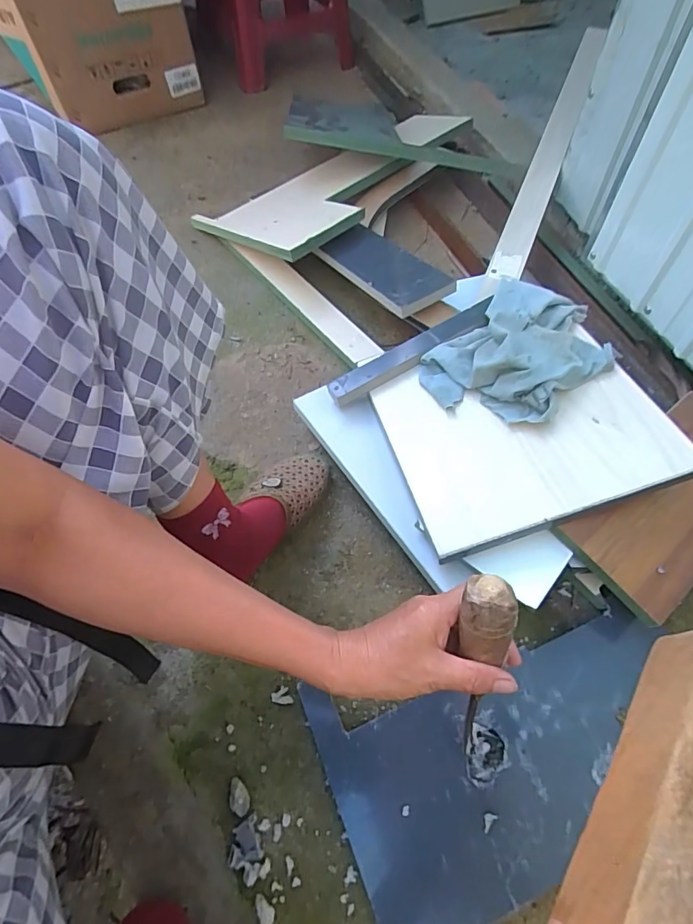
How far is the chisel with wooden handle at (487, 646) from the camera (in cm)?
37.2
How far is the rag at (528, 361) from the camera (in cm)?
57.7
